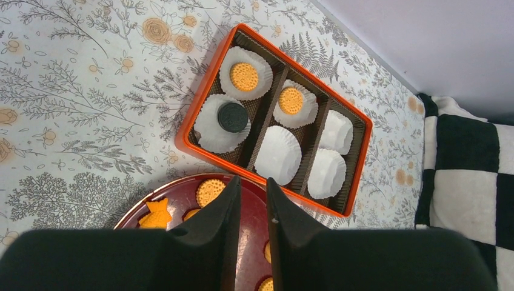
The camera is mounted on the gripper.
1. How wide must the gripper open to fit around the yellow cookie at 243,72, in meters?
I'd say 0.048 meters.
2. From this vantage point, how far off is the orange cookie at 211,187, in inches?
The orange cookie at 211,187 sits about 15.0 inches away.
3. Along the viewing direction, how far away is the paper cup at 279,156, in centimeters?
It's about 45.0 centimeters away.
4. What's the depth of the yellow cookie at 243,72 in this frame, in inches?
Approximately 16.6 inches.
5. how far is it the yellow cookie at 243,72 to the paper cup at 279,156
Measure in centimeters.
Around 15.1 centimeters, point to point.
